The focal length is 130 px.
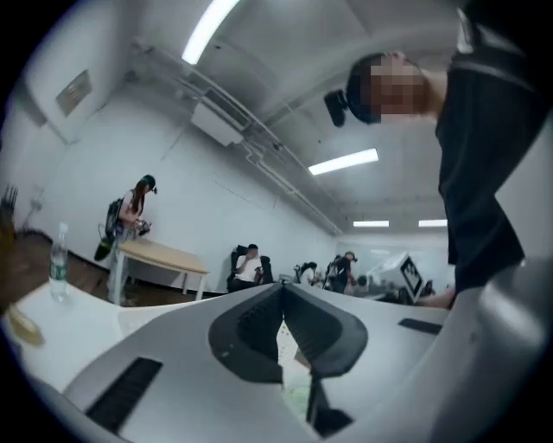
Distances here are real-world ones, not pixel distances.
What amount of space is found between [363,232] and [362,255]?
97.8 cm

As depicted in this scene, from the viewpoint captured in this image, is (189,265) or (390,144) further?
(390,144)

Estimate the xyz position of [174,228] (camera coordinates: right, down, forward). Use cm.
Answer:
(-173.6, 14.3, 182.6)

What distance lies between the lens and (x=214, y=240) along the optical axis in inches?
91.00

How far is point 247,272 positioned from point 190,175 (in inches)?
79.90

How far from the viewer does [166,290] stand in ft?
5.289

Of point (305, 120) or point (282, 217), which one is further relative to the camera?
point (282, 217)

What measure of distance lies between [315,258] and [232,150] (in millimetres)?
4281

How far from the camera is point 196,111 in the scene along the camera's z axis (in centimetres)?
153.4

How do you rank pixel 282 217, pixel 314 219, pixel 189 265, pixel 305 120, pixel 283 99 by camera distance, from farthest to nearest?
pixel 314 219, pixel 282 217, pixel 305 120, pixel 283 99, pixel 189 265

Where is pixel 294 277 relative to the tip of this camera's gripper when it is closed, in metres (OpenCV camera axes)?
(0.446, 1.655, 3.600)

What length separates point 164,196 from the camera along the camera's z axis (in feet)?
5.630

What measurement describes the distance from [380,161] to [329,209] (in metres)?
2.705

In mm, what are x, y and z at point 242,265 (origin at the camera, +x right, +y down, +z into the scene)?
(-660, 812, 2243)

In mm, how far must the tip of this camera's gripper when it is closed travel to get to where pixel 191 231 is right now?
2460

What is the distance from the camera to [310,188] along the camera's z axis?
409.2 centimetres

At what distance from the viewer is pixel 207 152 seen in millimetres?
2203

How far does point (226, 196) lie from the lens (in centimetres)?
249.6

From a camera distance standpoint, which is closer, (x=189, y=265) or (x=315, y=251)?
(x=189, y=265)

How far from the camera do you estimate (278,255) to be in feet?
11.161

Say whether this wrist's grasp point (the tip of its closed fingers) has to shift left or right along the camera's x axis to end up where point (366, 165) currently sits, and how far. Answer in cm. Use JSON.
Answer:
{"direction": "right", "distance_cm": 212.5}

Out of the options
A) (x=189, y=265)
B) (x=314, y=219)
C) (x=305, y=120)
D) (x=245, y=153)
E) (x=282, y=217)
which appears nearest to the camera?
(x=189, y=265)

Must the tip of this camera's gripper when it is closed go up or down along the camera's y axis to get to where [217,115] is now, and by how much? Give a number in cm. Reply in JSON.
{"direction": "up", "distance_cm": 170.6}

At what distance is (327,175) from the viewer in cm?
351.5

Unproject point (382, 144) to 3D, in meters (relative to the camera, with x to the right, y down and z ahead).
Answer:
(2.098, -1.531, 2.028)

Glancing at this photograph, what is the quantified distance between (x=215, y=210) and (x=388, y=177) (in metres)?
4.206

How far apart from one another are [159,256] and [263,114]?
2739mm
